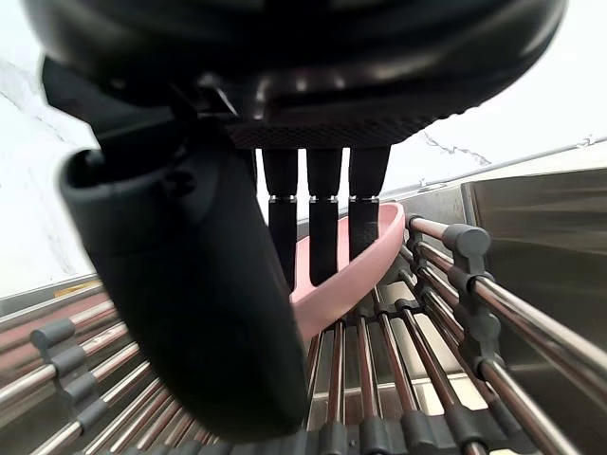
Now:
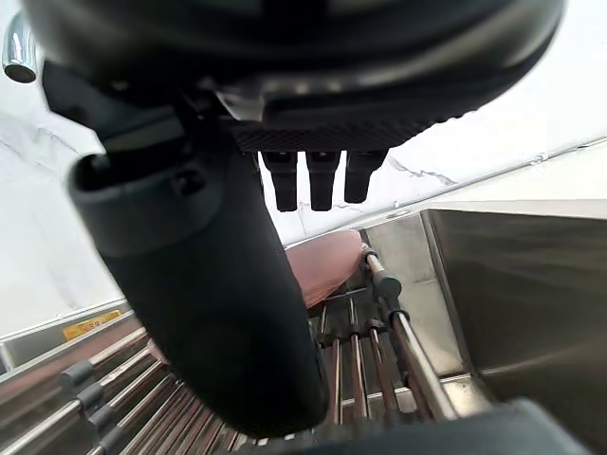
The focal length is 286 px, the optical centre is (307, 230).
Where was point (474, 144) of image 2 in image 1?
[516, 121]
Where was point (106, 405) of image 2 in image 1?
[88, 373]
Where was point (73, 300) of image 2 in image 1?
[68, 265]
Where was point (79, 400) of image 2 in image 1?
[53, 365]
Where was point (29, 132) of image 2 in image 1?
[29, 83]
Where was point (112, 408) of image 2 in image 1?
[95, 377]
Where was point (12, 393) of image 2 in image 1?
out of view
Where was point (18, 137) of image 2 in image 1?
[19, 88]
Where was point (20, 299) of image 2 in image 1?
[13, 260]
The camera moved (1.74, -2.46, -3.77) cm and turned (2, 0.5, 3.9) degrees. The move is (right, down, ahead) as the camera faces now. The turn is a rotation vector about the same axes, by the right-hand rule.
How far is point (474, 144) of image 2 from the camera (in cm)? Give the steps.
Match in image 1: (516, 121)
Lens distortion: small
Corrected for the turn = (516, 121) rotated by (-2, -0.5, -3.9) degrees = (502, 119)
Disparity in x = 502 - 474 = 28 px
Pixels from centre = 502 - 307 = 195 px
Depth = (focal length × move right - pixels from centre × move ahead) / disparity = (286 × 1.74 - 195 × (-3.77)) / 28 = (497.64 - (-735.15)) / 28 = 1232.79 / 28 = 44.0 cm
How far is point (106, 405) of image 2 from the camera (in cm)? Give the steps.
Match in image 1: (88, 373)
Lens distortion: small
Corrected for the turn = (88, 373) rotated by (-2, -0.5, -3.9) degrees = (91, 402)
Disparity in x = 91 - 106 = -15 px
Pixels from centre = 91 - 307 = -216 px
Depth = (focal length × move right - pixels from centre × move ahead) / disparity = (286 × 1.74 - (-216) × (-3.77)) / (-15) = (497.64 - 814.32) / (-15) = -316.68 / (-15) = 21.1 cm
